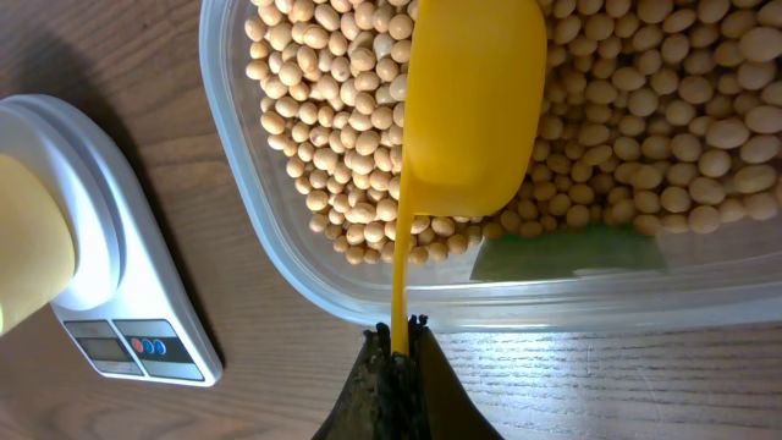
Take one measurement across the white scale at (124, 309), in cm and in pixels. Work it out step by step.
Actual size ≈ 21.5 cm
Edges: (26, 95), (158, 382)
Size in the image = √((158 - 26)² + (382 - 95)²) = 316 px
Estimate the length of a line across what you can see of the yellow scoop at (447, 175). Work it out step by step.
Actual size ≈ 2.7 cm
Edges: (404, 172), (521, 181)
Size in the image = √((521 - 404)² + (181 - 172)²) = 117 px
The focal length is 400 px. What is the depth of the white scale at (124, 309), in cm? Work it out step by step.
Depth = focal length · actual size / size in the image = 400 · 21.5 / 316 = 27.2 cm
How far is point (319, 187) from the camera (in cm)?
12.7
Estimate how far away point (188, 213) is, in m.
0.248
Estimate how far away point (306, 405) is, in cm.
26.3
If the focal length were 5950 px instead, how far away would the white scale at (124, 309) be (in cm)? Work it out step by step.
Depth = focal length · actual size / size in the image = 5950 · 21.5 / 316 = 404.8 cm
